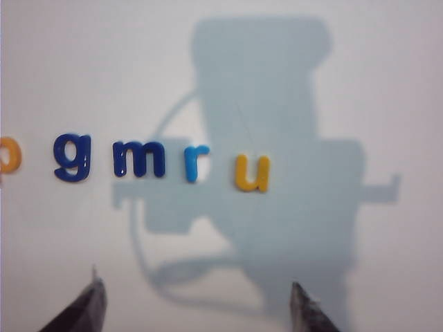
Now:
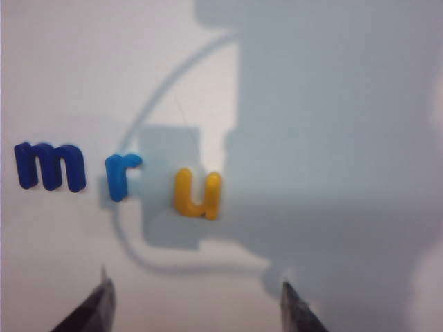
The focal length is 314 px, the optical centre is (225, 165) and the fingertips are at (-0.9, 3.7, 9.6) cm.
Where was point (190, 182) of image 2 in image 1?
[246, 164]
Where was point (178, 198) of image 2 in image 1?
[237, 176]
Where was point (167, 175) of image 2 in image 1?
[228, 160]
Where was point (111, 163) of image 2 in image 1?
[187, 153]
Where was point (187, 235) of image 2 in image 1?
[244, 204]
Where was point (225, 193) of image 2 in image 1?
[273, 172]
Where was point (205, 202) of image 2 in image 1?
[258, 178]
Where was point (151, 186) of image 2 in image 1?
[215, 169]
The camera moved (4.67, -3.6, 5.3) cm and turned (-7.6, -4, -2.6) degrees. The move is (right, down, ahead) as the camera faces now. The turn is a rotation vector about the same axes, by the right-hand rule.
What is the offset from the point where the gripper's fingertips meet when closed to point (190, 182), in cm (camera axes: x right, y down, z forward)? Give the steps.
In image 1: (246, 164)
Lens distortion: small
With the camera's turn undone = (246, 164) rotated by (7.6, 4, 2.6) degrees = (269, 123)
Parallax in x = 269 - 190 = 79 px
Pixels from centre = 269 - 225 = 44 px
Depth = (focal length * move right - pixels from centre * move ahead) / parallax = (314 * 4.67 - 44 * 5.3) / 79 = (1466.38 - 233.2) / 79 = 1233.18 / 79 = 15.6 cm
Right of the camera = (x - centre x) * depth / focal length = (190 - 225) * 15.6 / 314 = -1.7 cm
Down from the camera = (y - centre y) * depth / focal length = (182 - 165) * 15.6 / 314 = 0.8 cm
From the fingertips = (right, down, depth) - fingertips = (-1.7, 0.8, 15.6) - (-0.9, 3.7, 9.6) = (-0.8, -2.9, 6.0) cm
Between the fingers? no
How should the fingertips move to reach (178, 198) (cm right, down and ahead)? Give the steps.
In image 1: (237, 176)
Lens distortion: small
With the camera's turn undone = (237, 176) rotated by (7.6, 4, 2.6) degrees = (260, 135)
Parallax in x = 260 - 178 = 82 px
Pixels from centre = 260 - 225 = 35 px
Depth = (focal length * move right - pixels from centre * move ahead) / parallax = (314 * 4.67 - 35 * 5.3) / 82 = (1466.38 - 185.5) / 82 = 1280.88 / 82 = 15.6 cm
Right of the camera = (x - centre x) * depth / focal length = (178 - 225) * 15.6 / 314 = -2.3 cm
Down from the camera = (y - centre y) * depth / focal length = (198 - 165) * 15.6 / 314 = 1.6 cm
From the fingertips = (right, down, depth) - fingertips = (-2.3, 1.6, 15.6) - (-0.9, 3.7, 9.6) = (-1.4, -2.1, 6.0) cm
Between the fingers? no
